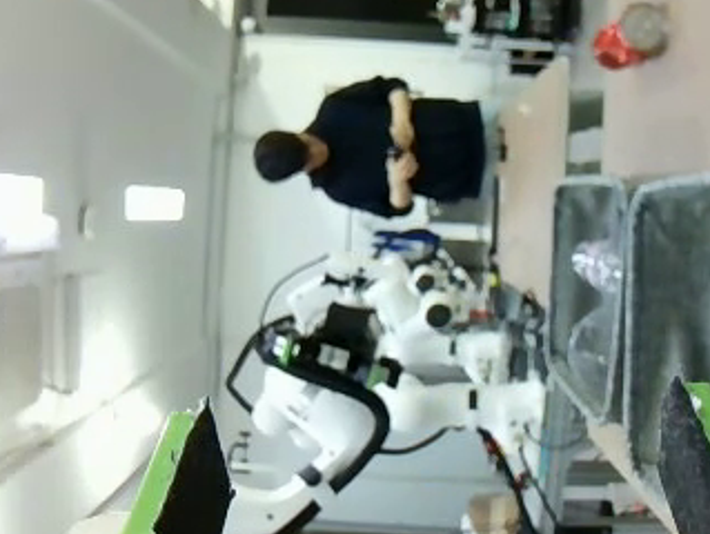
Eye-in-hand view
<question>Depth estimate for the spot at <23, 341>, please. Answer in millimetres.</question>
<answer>3080 millimetres</answer>
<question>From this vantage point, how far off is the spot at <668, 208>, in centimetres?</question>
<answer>57.5 centimetres</answer>
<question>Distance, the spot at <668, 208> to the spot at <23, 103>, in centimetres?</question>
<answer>290.0 centimetres</answer>
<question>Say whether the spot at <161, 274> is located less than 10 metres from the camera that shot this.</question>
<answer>yes</answer>
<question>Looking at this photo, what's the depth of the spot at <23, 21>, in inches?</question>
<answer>114.2 inches</answer>
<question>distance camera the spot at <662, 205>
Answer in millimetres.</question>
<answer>575 millimetres</answer>
